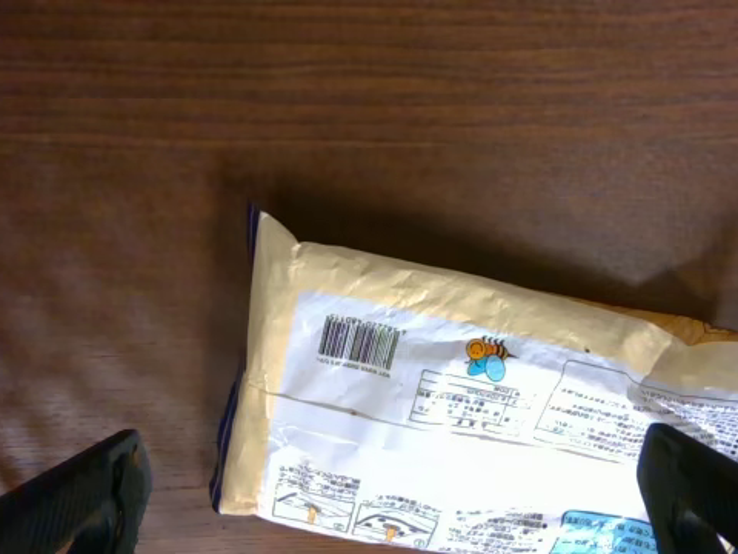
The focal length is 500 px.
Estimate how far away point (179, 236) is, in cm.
18.8
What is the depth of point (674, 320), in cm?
18.9
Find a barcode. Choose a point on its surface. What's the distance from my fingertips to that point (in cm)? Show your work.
Where the fingertips would meet: pixel (393, 455), depth ≈ 9.5 cm
Barcode: pixel (357, 340), depth ≈ 16.7 cm
Forward = object depth − fingertip depth = 16.7 − 9.5 = 7.2 cm
Right of the fingertips ≈ -1.3 cm
Down from the fingertips ≈ -1.3 cm
Straight-line distance = √(forward² + right² + down²) = √(7.2² + (-1.3)² + (-1.3)²) = 7.4 cm
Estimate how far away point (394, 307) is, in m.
0.164
